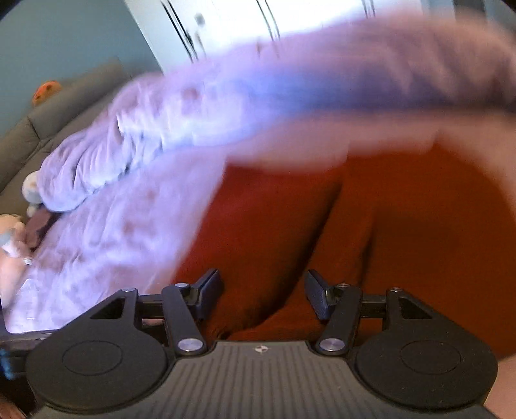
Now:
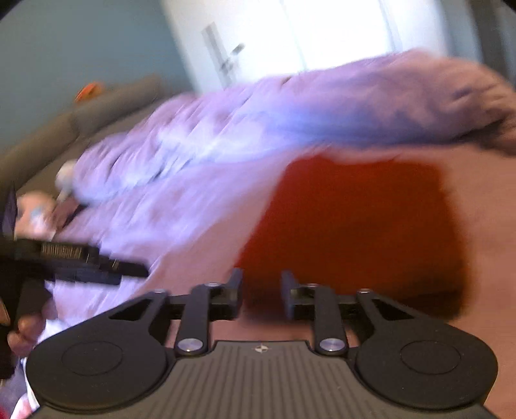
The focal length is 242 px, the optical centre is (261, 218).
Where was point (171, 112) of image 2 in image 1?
[133, 97]
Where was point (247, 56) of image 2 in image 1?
[209, 26]
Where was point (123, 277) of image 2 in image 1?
hidden
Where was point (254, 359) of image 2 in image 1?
on the gripper
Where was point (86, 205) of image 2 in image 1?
[57, 216]
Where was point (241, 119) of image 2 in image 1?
[214, 93]
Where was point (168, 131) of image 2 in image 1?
[131, 119]
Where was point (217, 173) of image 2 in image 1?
[195, 162]
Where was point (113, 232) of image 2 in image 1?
[86, 251]
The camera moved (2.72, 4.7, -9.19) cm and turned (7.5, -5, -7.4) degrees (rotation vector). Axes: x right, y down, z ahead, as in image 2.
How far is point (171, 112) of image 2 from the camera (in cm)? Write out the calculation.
In image 1: (133, 97)
Lens distortion: too large to triangulate
Estimated depth ~ 107.8 cm
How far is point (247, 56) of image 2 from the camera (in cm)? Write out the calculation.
In image 1: (209, 26)
Lens distortion: too large to triangulate
Estimated depth ~ 188.6 cm
